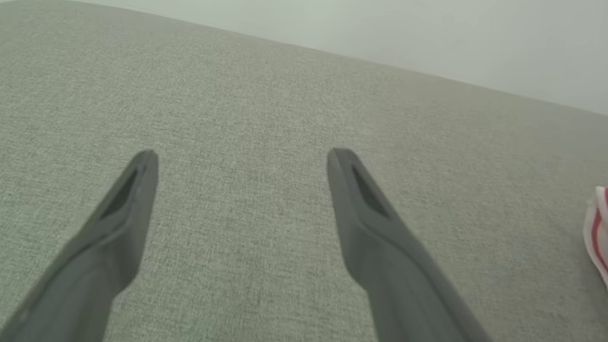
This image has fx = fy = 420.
How much extra depth does point (430, 171) have over point (63, 329)? Roughly is fine. Say it as you would aloud.
twenty-four centimetres

How much distance separates the camera from point (511, 225)? Roughly is fine. Say it as you would aloud.
twenty-eight centimetres

How far into the scene is point (454, 220), counting from the camera? Roughly is fine. Say it as you would aloud.
twenty-seven centimetres

What's the as-the-crow-flies distance from point (63, 329) to point (454, 220)? Roughly is fine. Say it as you would aloud.
twenty-four centimetres

How far is point (541, 328) to point (511, 225)? Roughly is fine. Say it as you would aloud.
seven centimetres

Camera distance of point (581, 331)? Roughly is fine. Say it as you would aloud.
twenty-three centimetres

Compute the depth of point (541, 328) in camera coordinates. Roughly is fine. Say it as you would aloud.
twenty-two centimetres

